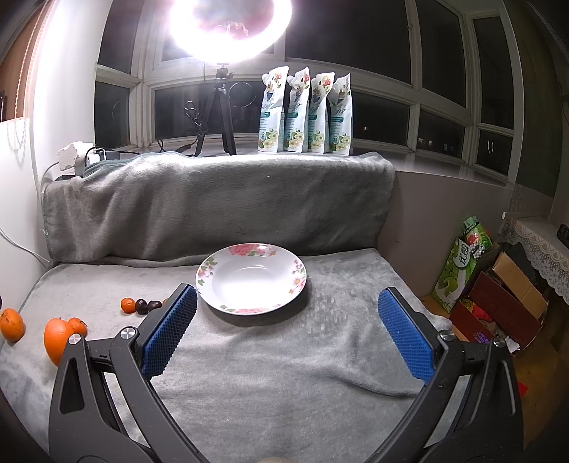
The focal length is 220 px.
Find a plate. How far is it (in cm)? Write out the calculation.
Pixel: (249, 279)
Edges: (195, 279), (306, 279)
Span in the image = 306 − 195 = 111 px
Actual span ≈ 17.7 cm
Depth = focal length × actual span ÷ span in the image = 220 × 17.7 ÷ 111 = 35.1 cm
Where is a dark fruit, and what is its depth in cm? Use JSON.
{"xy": [141, 304], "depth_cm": 27.2}
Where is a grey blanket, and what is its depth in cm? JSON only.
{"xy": [170, 209], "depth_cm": 35.3}
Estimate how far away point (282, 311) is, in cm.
31.1
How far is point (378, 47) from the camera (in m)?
0.909
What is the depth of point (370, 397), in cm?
17.5
